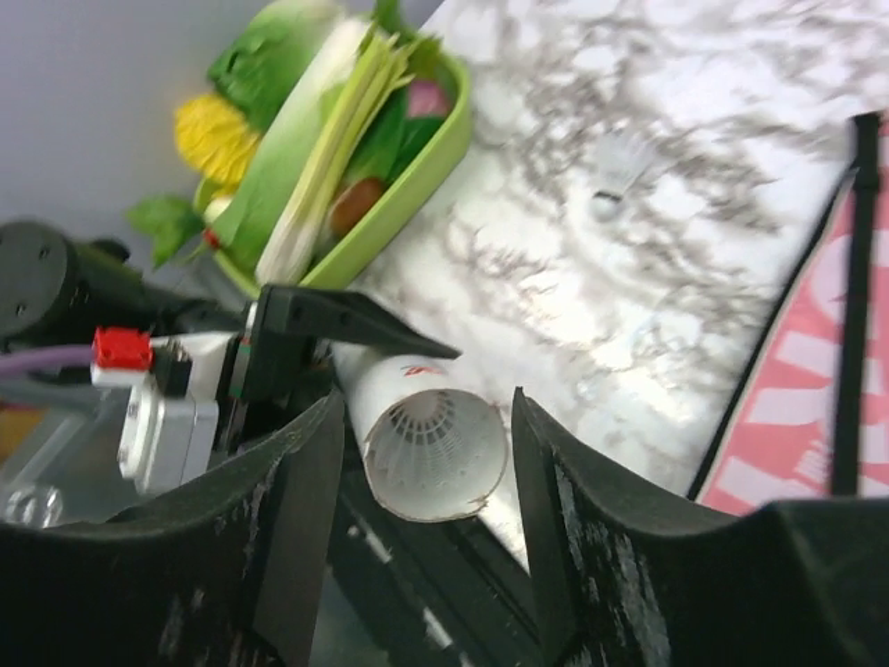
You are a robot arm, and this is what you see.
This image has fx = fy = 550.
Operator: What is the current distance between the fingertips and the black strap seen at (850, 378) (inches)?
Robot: approximately 16.0 inches
